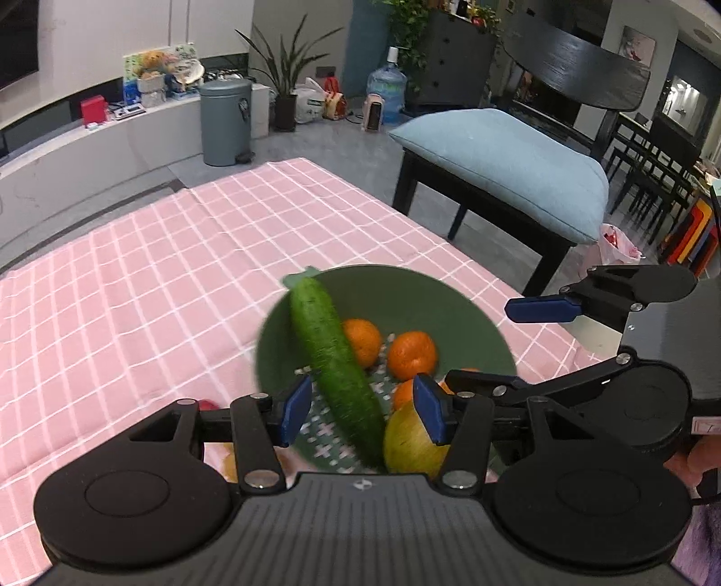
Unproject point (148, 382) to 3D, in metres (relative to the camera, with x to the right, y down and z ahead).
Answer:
(-0.201, 0.076, 0.260)

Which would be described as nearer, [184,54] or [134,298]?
[134,298]

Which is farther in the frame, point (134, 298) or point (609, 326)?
point (134, 298)

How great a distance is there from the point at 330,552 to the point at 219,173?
5.277 ft

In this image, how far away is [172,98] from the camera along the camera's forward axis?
125.1 cm

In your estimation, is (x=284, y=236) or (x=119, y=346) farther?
(x=284, y=236)

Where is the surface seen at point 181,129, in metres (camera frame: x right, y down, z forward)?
(-0.876, -0.827, 1.290)

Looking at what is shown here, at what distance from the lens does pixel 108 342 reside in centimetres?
27.6

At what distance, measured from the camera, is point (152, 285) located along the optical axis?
1.120ft

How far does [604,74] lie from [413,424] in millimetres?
930

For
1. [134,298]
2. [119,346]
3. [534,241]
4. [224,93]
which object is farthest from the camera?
[224,93]

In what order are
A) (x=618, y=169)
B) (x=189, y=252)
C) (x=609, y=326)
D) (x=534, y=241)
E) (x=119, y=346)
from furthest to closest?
(x=618, y=169), (x=534, y=241), (x=189, y=252), (x=119, y=346), (x=609, y=326)

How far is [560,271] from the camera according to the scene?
122.1 centimetres

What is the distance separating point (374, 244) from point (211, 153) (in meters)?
1.329

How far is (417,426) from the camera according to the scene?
0.660 feet

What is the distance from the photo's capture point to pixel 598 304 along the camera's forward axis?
0.515 feet

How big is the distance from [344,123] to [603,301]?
2284 millimetres

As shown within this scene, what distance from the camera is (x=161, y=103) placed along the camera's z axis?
120.1 centimetres

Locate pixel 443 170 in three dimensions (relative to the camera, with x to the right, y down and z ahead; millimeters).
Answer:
(158, -259, 619)

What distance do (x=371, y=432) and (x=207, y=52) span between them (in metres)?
1.992

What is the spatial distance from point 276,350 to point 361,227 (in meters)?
0.276

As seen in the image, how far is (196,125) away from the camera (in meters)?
1.329

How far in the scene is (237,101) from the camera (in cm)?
120.7
